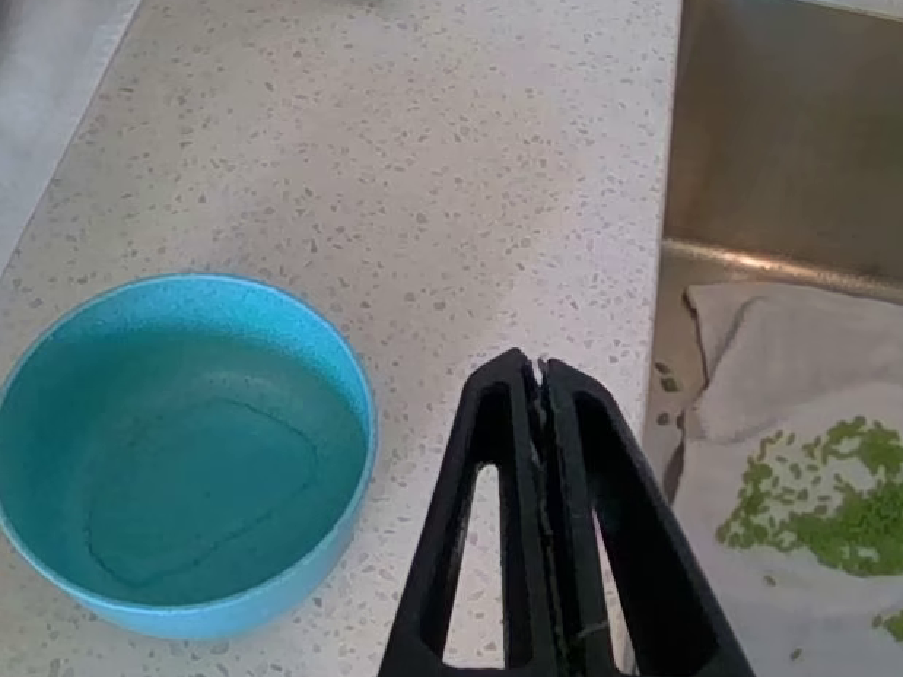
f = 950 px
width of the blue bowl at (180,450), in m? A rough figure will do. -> 0.11
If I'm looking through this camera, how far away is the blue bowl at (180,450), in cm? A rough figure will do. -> 32
